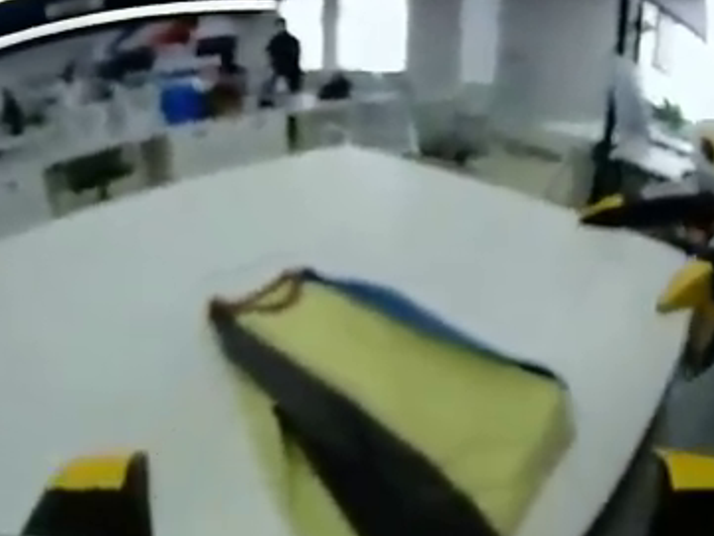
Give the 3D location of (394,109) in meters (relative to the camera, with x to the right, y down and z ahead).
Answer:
(0.240, -1.071, 2.702)

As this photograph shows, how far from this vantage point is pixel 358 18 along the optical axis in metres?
5.246

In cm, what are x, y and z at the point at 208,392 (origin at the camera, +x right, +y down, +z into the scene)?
(-15.4, 12.6, 40.1)

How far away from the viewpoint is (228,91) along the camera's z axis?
2.418 m

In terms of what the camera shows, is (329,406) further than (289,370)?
No

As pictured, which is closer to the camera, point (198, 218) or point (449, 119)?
point (198, 218)

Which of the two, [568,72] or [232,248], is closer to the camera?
[232,248]

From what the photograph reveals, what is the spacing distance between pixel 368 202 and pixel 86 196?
292.1cm

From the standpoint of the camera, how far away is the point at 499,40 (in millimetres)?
4567

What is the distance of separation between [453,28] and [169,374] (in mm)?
4534

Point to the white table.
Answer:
[4, 353]

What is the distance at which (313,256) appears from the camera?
67.3 cm

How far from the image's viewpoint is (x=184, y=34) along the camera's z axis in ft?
17.495

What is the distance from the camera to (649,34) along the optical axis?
131.4cm

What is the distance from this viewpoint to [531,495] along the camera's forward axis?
27.7 cm

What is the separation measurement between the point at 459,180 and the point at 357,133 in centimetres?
161.0

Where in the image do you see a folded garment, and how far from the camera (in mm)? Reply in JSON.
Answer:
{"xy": [400, 432], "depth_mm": 349}

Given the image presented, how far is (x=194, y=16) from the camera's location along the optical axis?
17.491 feet

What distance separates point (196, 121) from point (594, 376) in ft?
8.262
